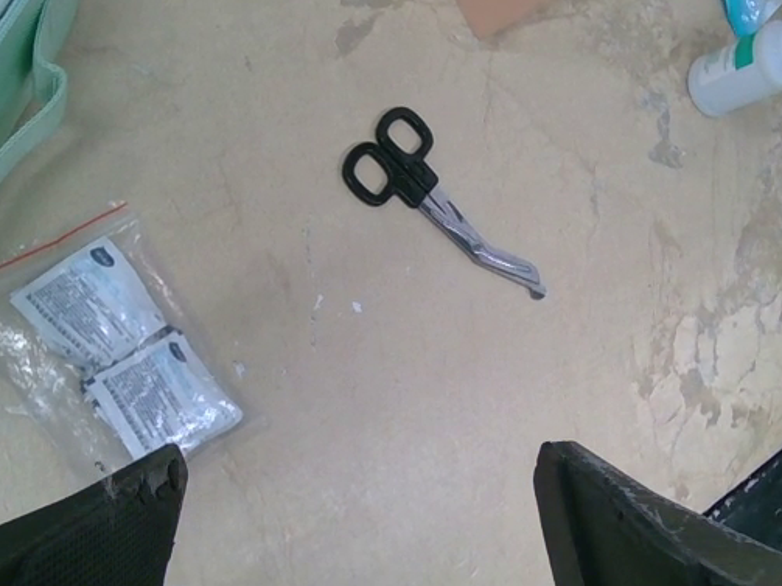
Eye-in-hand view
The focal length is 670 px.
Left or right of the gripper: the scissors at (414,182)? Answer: Right, as far as I can tell.
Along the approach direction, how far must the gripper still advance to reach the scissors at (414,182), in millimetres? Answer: Roughly 240mm.
